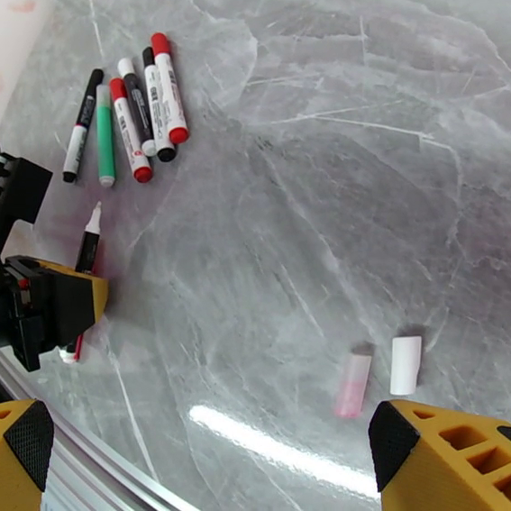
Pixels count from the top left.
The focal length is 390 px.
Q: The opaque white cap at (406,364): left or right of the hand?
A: Confirmed: right.
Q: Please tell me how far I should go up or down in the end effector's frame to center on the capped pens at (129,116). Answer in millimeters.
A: Move the gripper 29mm up.
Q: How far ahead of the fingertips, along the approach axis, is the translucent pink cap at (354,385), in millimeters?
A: That'd be 73mm.
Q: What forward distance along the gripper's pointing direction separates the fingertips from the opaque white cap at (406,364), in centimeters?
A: 6.5cm more.
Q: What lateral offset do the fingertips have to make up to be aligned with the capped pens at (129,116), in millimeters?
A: My estimate is 79mm left.
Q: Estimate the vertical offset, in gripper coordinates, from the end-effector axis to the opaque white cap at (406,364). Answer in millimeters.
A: Go 52mm down.
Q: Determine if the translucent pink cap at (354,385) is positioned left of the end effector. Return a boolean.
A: false
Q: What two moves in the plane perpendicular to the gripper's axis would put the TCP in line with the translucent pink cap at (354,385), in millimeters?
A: It's 78mm right and 73mm down.
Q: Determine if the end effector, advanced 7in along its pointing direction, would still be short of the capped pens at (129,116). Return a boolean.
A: true
